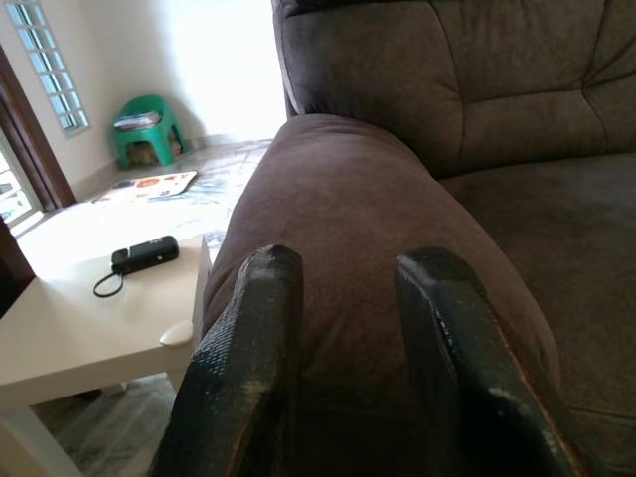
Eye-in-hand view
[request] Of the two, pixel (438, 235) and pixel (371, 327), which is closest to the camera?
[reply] pixel (371, 327)
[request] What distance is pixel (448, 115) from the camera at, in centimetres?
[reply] approximately 70.3 centimetres
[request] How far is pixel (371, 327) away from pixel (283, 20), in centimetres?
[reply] approximately 68.0 centimetres
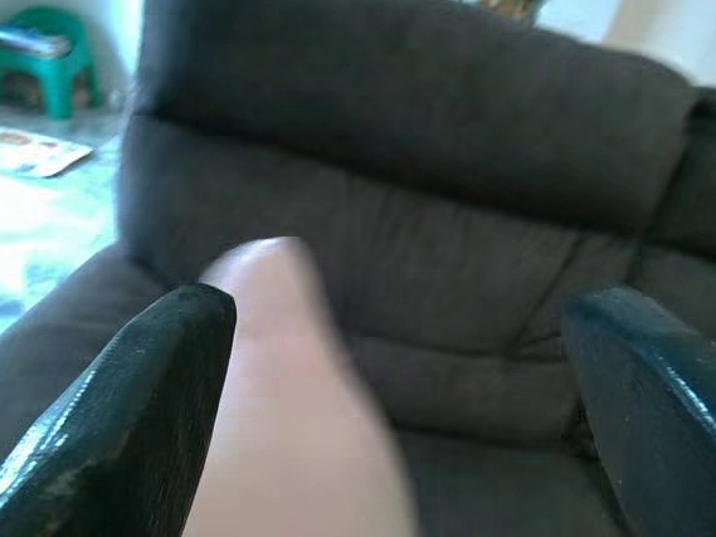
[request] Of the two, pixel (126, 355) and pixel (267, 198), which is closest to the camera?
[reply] pixel (126, 355)
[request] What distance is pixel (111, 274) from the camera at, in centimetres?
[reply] approximately 60.5 centimetres
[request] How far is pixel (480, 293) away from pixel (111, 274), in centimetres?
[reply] approximately 45.2 centimetres
